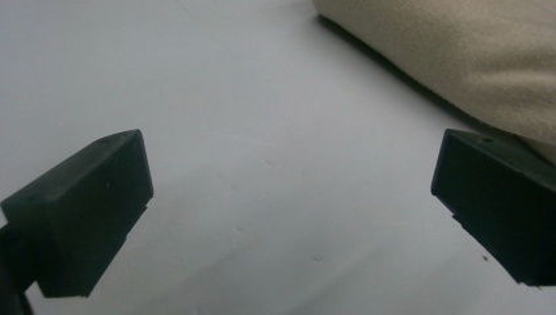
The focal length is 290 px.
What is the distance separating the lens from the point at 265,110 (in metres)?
0.169

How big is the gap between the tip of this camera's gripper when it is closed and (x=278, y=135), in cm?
5.1

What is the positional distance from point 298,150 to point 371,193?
0.143 ft

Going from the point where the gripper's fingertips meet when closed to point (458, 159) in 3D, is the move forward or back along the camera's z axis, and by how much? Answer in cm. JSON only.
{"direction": "back", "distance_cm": 3.1}

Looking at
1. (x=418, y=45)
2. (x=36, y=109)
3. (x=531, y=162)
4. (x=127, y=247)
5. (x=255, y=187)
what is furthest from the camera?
(x=418, y=45)

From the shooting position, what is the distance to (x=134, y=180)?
78mm

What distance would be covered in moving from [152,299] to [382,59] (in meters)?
0.213

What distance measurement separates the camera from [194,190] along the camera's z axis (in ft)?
0.435

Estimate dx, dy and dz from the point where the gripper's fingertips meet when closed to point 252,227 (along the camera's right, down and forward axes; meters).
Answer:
(-0.016, 0.035, 0.017)

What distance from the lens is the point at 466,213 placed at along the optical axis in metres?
0.075

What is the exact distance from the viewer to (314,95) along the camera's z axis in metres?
0.181

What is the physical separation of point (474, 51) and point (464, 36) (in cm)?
1.1

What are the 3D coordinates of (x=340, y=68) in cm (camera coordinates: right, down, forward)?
(4.4, -6.3, 20.3)

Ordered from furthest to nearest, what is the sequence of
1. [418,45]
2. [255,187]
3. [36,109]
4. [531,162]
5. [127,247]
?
1. [418,45]
2. [36,109]
3. [255,187]
4. [127,247]
5. [531,162]

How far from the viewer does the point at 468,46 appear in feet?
0.538

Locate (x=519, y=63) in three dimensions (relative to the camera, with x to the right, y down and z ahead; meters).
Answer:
(0.134, -0.052, 0.157)

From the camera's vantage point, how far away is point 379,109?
17.8 centimetres

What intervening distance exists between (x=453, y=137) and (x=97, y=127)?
0.543 ft

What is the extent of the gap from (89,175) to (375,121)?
150 mm

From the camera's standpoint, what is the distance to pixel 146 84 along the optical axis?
17.8 centimetres

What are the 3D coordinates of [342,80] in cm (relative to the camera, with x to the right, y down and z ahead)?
(4.4, -5.2, 19.4)

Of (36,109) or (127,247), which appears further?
(36,109)

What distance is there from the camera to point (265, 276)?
113 millimetres

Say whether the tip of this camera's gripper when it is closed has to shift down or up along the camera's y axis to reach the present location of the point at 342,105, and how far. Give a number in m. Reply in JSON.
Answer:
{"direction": "up", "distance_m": 0.028}

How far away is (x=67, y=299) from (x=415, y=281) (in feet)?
0.422

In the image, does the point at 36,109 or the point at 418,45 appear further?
the point at 418,45

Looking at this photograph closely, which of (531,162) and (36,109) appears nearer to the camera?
(531,162)
